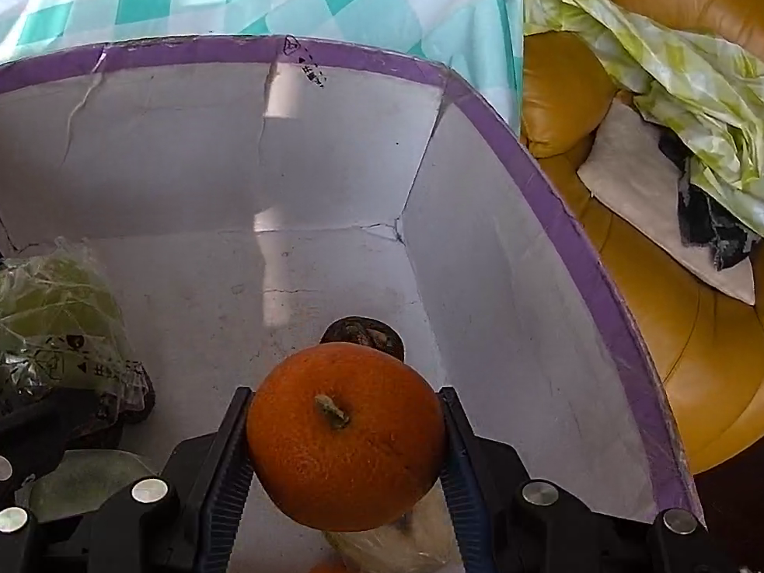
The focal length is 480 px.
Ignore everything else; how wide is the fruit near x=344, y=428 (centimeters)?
4.1 centimeters

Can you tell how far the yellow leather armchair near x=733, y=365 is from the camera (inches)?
23.8 inches

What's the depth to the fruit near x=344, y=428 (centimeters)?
8.9 centimeters

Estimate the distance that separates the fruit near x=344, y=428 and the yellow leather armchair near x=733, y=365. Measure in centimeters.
84.2 centimeters

